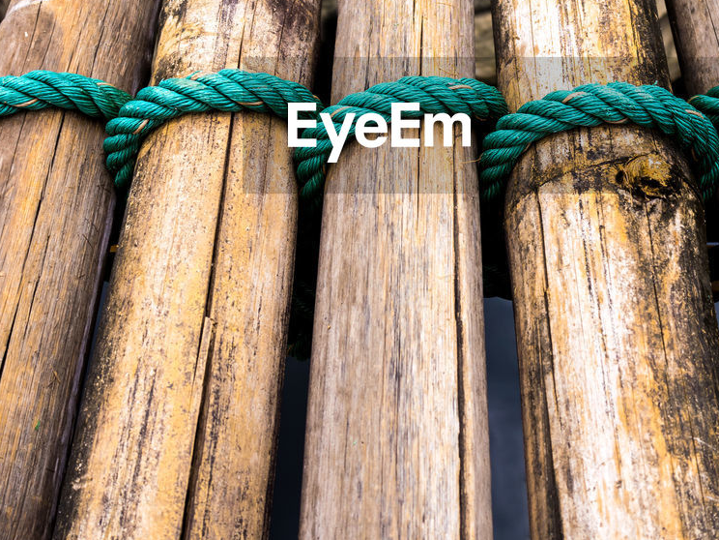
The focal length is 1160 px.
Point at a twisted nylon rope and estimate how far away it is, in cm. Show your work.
Pixel: (599, 114)
Edge pixels: (486, 138), (711, 124)
Span in pixels = √((711 - 486)² + (138 - 124)²) = 225 px
Real span ≈ 11.3 cm
Depth = focal length · real span / span in pixels = 1160 · 11.3 / 225 = 58.3 cm
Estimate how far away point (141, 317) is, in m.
0.569
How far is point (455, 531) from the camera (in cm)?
52.1
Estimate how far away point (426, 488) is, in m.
0.527
